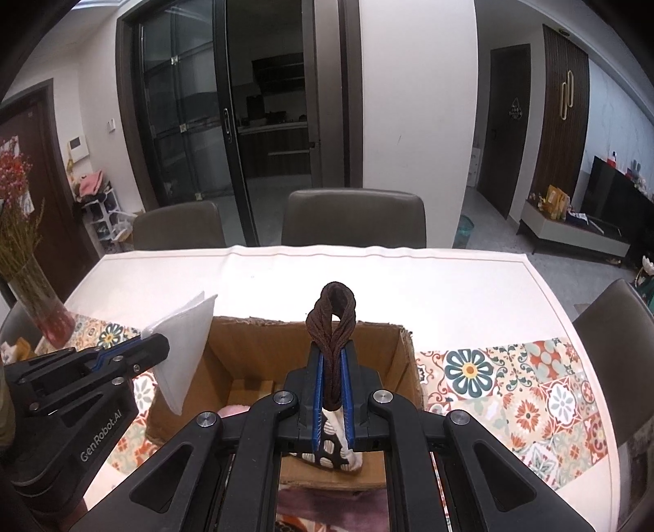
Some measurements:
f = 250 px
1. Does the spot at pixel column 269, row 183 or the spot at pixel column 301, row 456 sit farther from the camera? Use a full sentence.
Between the spot at pixel column 269, row 183 and the spot at pixel column 301, row 456, the object deeper in the scene is the spot at pixel column 269, row 183.
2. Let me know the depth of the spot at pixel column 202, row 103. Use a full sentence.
The image puts the spot at pixel column 202, row 103 at a depth of 1.095 meters.
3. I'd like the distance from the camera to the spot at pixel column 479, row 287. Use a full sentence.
The spot at pixel column 479, row 287 has a depth from the camera of 0.488 meters.
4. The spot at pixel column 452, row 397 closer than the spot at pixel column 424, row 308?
yes
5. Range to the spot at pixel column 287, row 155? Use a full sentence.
From where the picture was taken, the spot at pixel column 287, row 155 is about 3.064 meters away.
